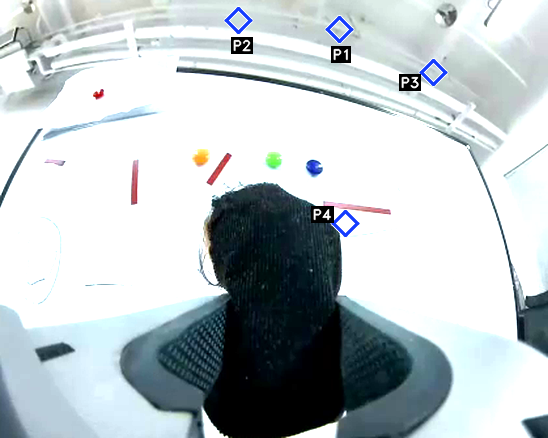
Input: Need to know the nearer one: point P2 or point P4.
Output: point P4
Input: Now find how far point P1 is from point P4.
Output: 198.8 centimeters
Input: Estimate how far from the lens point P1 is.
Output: 124.0 centimeters
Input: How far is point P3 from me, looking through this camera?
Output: 142.8 centimeters
